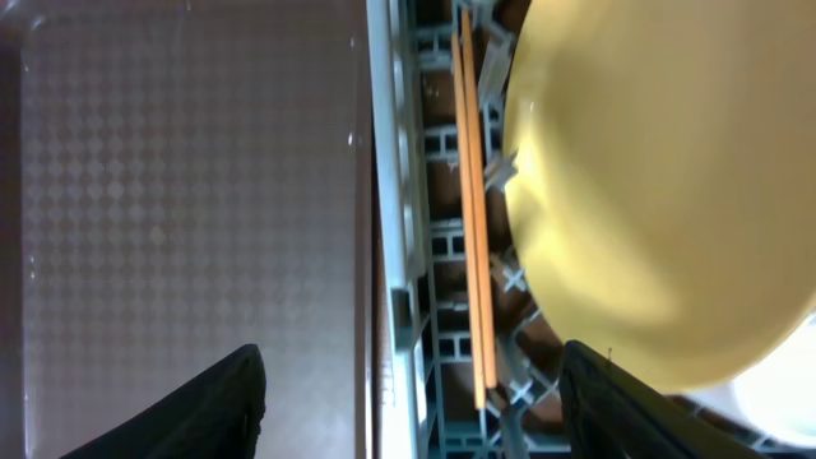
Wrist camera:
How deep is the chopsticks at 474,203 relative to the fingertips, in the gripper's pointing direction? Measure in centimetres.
17.3
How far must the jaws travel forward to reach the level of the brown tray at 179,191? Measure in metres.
0.217
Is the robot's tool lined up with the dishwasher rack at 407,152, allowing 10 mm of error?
no
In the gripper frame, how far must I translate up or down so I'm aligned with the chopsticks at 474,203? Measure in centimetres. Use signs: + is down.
2.4
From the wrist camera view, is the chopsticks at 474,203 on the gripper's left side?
no
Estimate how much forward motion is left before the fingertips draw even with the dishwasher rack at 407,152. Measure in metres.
0.125
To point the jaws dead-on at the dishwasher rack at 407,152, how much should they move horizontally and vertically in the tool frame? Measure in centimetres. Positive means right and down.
[0.1, -2.1]
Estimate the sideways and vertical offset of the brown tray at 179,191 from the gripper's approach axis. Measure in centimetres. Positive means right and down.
[-16.9, 3.2]
